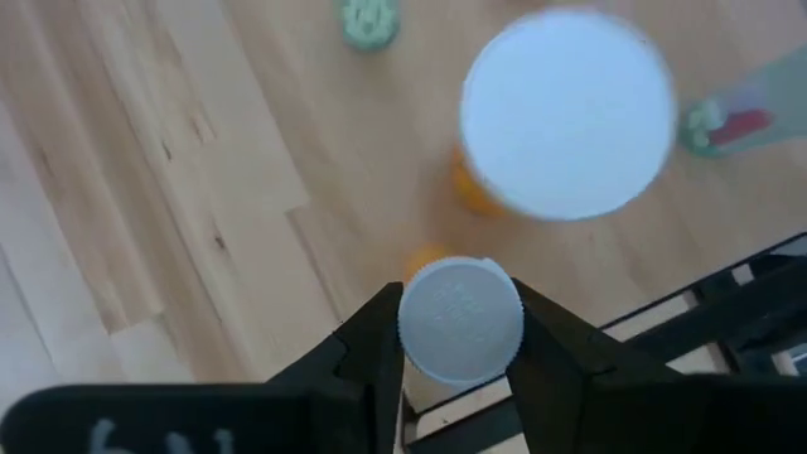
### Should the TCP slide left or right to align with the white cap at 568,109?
right

